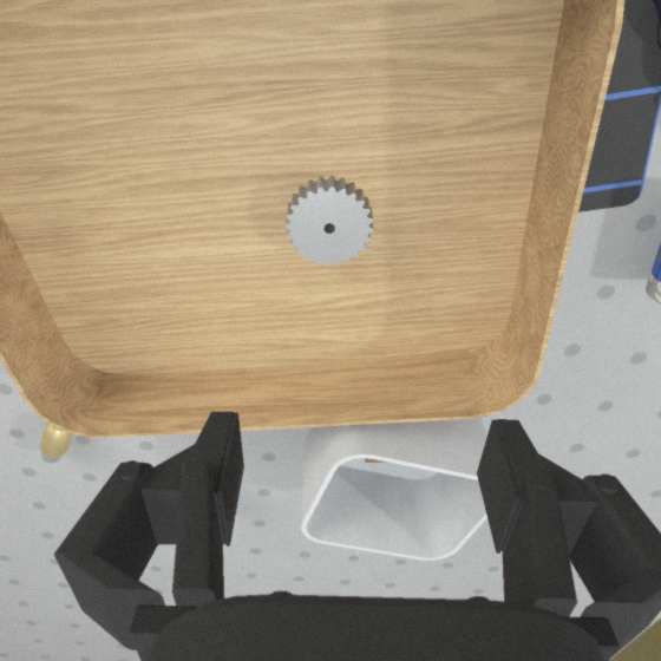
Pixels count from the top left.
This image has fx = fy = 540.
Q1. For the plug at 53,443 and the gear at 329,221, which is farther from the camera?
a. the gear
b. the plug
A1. b

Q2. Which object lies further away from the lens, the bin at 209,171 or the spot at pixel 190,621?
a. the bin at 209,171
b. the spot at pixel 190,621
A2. a

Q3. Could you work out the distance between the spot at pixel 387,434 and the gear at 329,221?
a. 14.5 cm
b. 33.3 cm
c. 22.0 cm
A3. a

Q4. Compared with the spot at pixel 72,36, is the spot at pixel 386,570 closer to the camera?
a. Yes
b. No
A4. b

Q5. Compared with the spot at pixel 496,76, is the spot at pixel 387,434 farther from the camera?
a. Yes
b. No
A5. a

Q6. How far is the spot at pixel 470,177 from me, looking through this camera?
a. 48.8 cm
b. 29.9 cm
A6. b

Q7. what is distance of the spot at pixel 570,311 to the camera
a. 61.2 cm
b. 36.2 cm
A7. b

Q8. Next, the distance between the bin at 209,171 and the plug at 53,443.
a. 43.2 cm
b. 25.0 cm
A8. b

